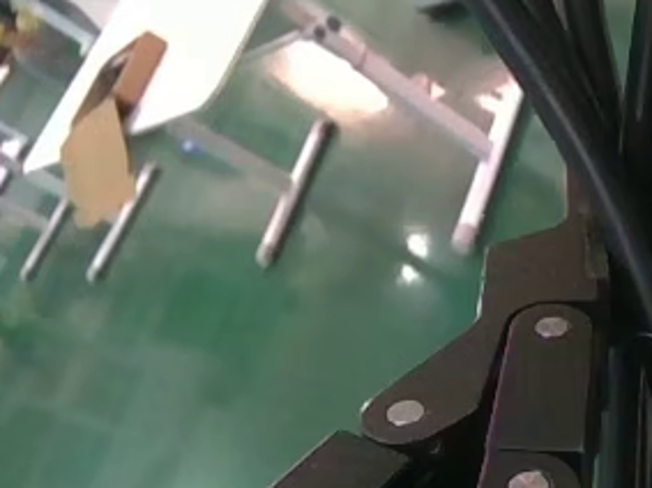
Compute the depth of the point at (517, 132) in camera coordinates.
Options: 15.2 feet | 7.4 feet
7.4 feet
how far away is the point at (634, 240) from the point at (385, 21)
Options: 9.4 feet | 6.4 feet | 13.8 feet
9.4 feet
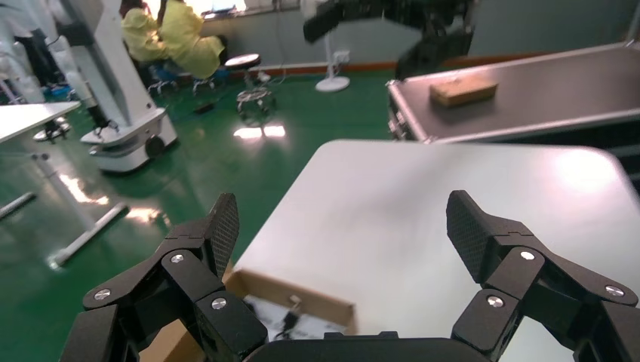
Compute the depth of the black case at (528, 105) in camera coordinates.
Options: 4.4 feet | 3.1 feet | 6.2 feet
4.4 feet
how far away is the black case at (528, 105) from the point at (1, 206)
Options: 43.6 feet | 21.5 feet | 10.6 feet
10.6 feet
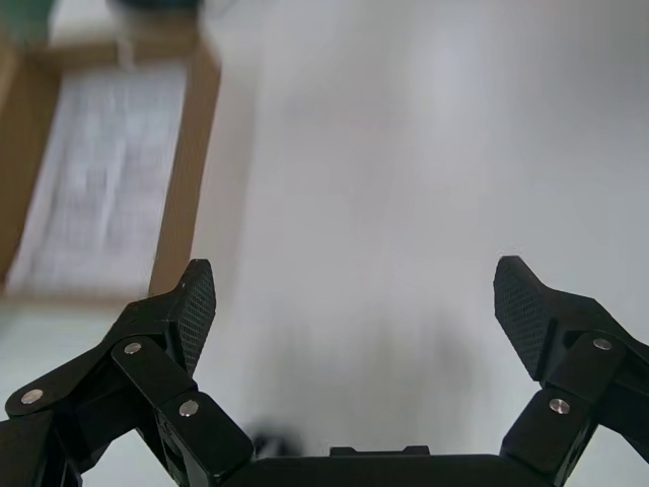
Compute the depth of the box at (184, 172) in camera coordinates.
Options: 1.2 feet | 0.6 feet
1.2 feet
how far away is the point at (128, 201) from the point at (458, 249)
Options: 0.4 feet | 0.9 feet
0.9 feet
